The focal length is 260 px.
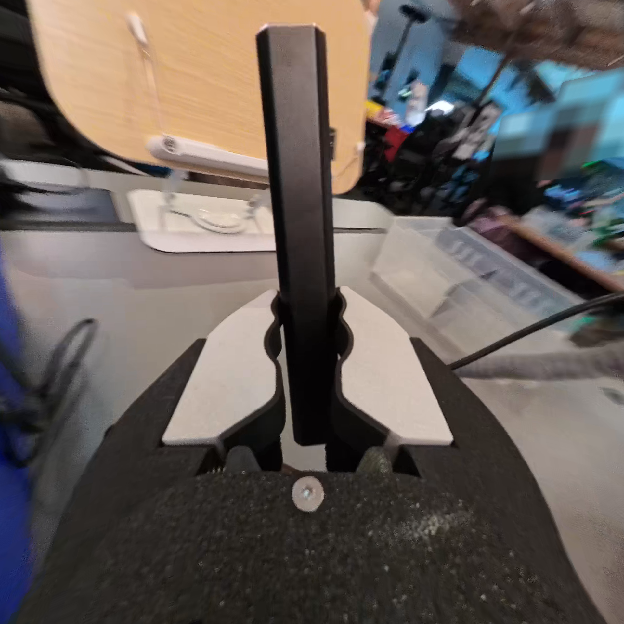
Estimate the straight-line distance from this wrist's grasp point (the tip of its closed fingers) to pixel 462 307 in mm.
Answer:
317

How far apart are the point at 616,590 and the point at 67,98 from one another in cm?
59.5

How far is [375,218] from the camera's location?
2.335ft

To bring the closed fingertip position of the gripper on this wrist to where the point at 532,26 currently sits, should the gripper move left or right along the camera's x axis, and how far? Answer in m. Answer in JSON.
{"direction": "right", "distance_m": 3.909}

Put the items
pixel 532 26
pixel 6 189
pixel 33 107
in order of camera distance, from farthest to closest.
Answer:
1. pixel 532 26
2. pixel 33 107
3. pixel 6 189

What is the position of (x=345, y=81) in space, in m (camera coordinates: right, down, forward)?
(0.044, -0.306, 0.347)

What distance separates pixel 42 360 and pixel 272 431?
0.766 feet

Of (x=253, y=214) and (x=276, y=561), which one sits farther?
(x=253, y=214)

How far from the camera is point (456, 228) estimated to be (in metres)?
0.536

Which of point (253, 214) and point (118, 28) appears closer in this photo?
point (118, 28)

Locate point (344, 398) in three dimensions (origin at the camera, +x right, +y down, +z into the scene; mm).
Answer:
(9, 24, 72)

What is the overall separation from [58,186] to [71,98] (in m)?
0.215

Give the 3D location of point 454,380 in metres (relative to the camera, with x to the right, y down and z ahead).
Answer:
(0.042, 0.020, 0.077)

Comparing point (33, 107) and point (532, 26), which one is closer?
point (33, 107)

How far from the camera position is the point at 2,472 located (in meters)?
0.126

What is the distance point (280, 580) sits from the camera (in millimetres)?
39

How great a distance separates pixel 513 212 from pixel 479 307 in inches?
74.07

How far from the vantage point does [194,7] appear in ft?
0.779

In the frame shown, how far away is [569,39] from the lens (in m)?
4.471

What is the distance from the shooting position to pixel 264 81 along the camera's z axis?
8.8cm

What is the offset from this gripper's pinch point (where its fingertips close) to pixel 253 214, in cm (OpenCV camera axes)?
(-10.5, -16.6, 33.0)

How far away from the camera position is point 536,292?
0.462 m

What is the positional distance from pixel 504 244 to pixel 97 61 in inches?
84.59

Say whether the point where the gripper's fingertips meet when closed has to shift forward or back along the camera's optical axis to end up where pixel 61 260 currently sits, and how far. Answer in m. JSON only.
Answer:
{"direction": "forward", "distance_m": 0.129}

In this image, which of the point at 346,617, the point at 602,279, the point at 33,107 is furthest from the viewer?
the point at 602,279

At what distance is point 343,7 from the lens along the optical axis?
0.321 m
